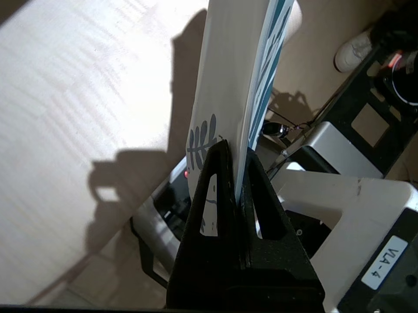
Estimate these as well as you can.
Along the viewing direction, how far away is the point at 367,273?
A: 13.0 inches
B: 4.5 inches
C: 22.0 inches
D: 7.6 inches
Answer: D: 7.6 inches
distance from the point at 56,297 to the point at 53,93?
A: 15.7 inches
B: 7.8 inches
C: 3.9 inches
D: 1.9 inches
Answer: B: 7.8 inches
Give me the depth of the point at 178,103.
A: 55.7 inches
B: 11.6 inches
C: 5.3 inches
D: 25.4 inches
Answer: B: 11.6 inches
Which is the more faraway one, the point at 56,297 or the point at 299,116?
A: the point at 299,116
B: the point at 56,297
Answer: A: the point at 299,116
